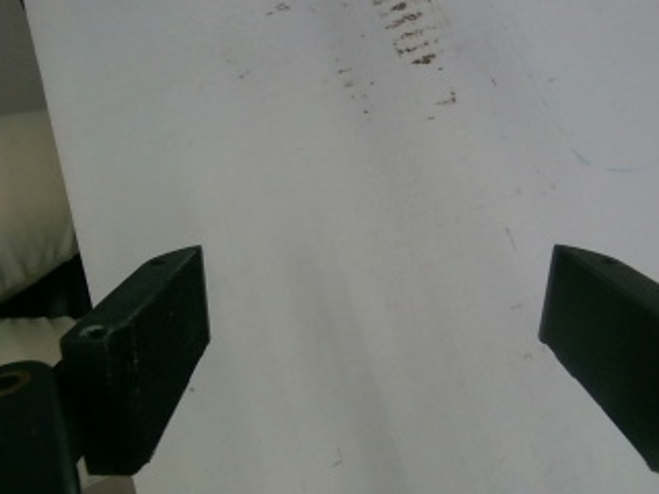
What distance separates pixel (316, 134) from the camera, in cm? 27.6
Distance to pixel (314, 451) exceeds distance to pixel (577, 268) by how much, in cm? 13.9
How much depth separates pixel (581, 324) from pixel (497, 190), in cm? 18.0
